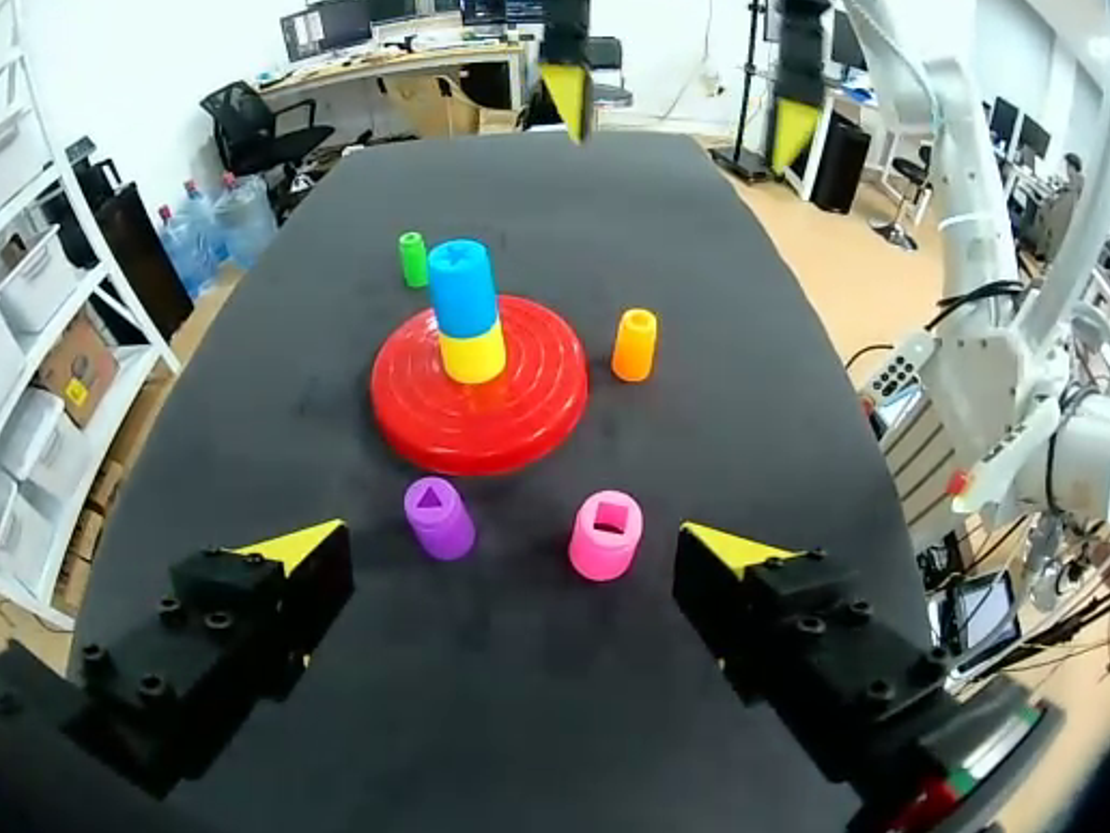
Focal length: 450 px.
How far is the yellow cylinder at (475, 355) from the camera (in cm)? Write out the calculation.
Real span ≈ 4.5 cm
Endpoints: (443, 362), (504, 349)
Apparent span = √((504 − 443)² + (362 − 349)²) = 62 px
Distance from the camera = focal length × real span ÷ apparent span = 450 × 4.5 ÷ 62 = 32.7 cm
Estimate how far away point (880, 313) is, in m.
1.351
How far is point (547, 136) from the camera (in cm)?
74.9
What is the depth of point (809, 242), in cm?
168.5
